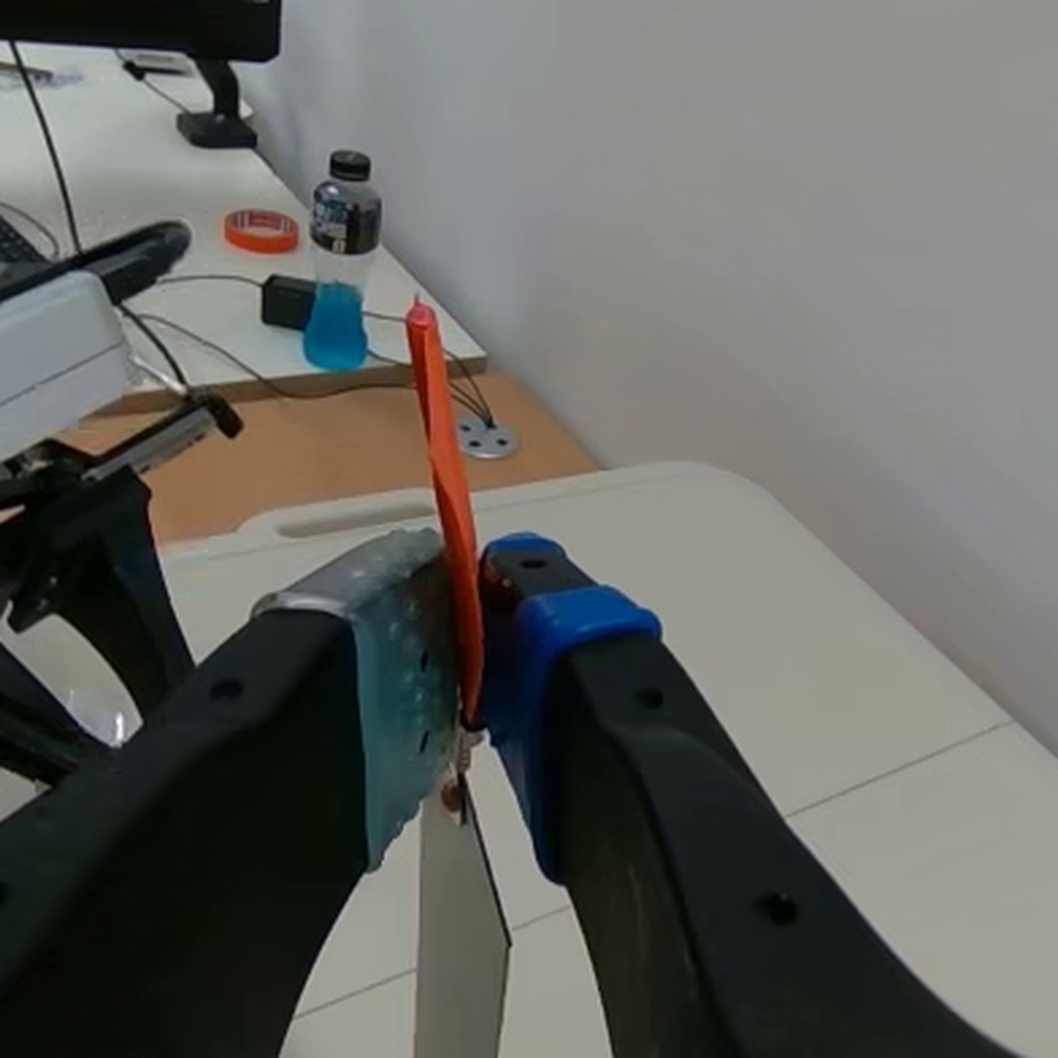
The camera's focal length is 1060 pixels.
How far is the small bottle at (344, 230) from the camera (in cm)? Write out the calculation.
Physical span ≈ 22.5 cm
Edge pixels: (336, 369), (349, 153)
Span in the image = sqrt((349 - 336)^2 + (369 - 153)^2) = 216 px
Depth = focal length * physical span / span in the image = 1060 * 22.5 / 216 = 110.4 cm
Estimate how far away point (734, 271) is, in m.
0.88
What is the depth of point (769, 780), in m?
0.51
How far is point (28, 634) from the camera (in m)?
0.49
